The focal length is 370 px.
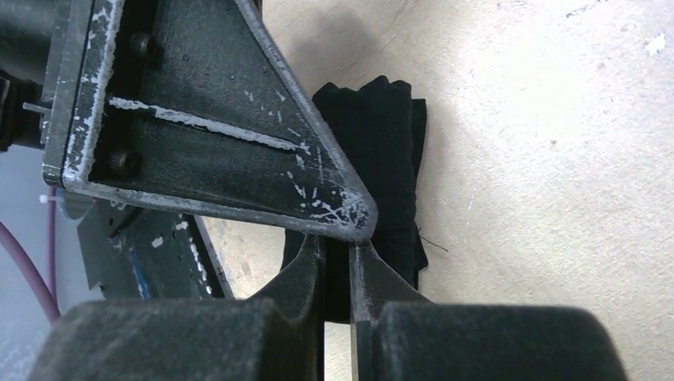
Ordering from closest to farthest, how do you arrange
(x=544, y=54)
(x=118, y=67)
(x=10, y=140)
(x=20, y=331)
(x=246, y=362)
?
(x=246, y=362)
(x=118, y=67)
(x=544, y=54)
(x=10, y=140)
(x=20, y=331)

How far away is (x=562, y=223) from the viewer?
0.134 meters

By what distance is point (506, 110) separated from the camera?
0.494 feet

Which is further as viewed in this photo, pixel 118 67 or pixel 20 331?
pixel 20 331

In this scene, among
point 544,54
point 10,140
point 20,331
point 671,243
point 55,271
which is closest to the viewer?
point 671,243

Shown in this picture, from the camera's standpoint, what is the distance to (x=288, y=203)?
0.348ft

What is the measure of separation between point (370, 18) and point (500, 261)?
13.9 cm

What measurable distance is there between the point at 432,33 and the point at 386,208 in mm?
89

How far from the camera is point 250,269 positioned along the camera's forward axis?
21.9cm

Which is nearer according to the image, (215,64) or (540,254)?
(215,64)

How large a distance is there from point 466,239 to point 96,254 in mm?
304

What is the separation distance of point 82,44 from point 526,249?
0.153m

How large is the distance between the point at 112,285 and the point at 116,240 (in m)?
0.036

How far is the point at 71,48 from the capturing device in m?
0.081

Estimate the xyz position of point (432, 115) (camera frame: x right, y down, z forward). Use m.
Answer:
(0.044, -0.035, 0.168)

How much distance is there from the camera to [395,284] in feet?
0.284

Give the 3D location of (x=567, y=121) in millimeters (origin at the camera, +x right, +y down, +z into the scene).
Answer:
(88, -26, 138)

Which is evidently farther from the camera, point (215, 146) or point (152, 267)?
point (152, 267)

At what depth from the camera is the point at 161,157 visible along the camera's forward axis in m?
0.099

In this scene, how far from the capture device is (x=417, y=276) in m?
0.158

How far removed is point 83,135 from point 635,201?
16.7cm

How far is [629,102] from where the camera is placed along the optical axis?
5.03 inches

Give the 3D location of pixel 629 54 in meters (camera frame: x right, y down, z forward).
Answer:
(0.106, -0.050, 0.130)
